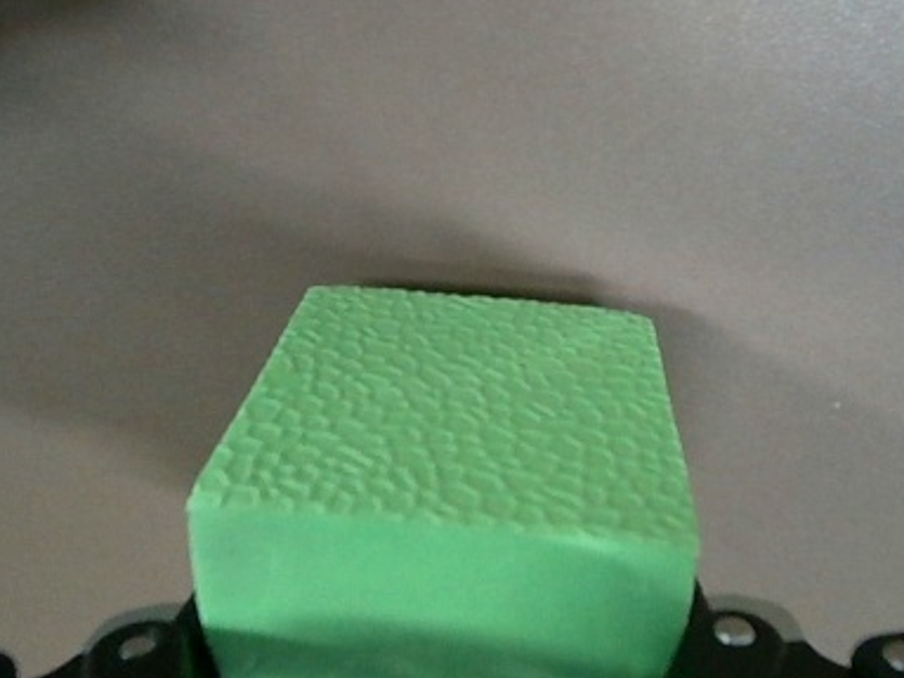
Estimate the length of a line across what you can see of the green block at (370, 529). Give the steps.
Physical size ≈ 6.0 cm
Edges: (190, 529), (695, 529)
Size in pixels = 695 - 190 = 505 px
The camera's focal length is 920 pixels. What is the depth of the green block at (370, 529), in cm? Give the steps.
Depth = focal length * physical size / size in pixels = 920 * 6.0 / 505 = 10.9 cm
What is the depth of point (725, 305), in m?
0.18
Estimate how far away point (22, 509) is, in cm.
19.9
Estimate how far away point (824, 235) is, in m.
0.17
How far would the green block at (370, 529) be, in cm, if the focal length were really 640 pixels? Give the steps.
Depth = focal length * physical size / size in pixels = 640 * 6.0 / 505 = 7.6 cm
